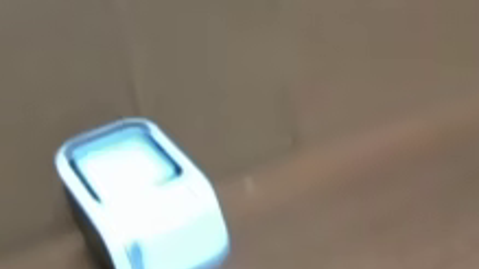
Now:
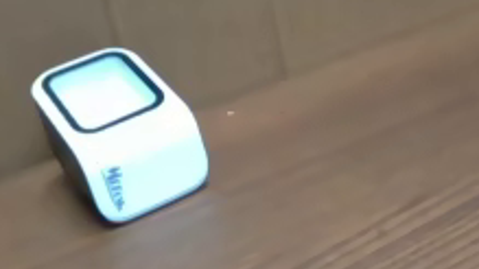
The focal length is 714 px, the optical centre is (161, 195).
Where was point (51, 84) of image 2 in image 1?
[73, 154]
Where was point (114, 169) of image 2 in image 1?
[136, 243]
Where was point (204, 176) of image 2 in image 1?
[224, 250]
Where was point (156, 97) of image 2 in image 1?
[176, 169]
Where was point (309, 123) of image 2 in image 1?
[326, 198]
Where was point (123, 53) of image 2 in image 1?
[144, 124]
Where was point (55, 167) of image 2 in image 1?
[79, 238]
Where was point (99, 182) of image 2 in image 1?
[122, 256]
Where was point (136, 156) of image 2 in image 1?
[157, 230]
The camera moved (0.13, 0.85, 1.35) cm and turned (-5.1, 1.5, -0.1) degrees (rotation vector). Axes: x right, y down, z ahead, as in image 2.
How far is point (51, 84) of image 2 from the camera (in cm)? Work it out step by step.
In image 1: (73, 154)
Lens distortion: small
Without the rotation = (73, 154) rotated by (5.1, -1.5, 0.1) degrees = (53, 89)
Parallax in y = 89 − 84 = 5 px, too small to triangulate
Estimated depth ≈ 53.5 cm
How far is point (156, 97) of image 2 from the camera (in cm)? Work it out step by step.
In image 1: (176, 169)
Lens distortion: small
Without the rotation = (176, 169) rotated by (5.1, -1.5, 0.1) degrees = (157, 105)
Parallax in y = 105 − 97 = 8 px, too small to triangulate
Estimated depth ≈ 51.4 cm
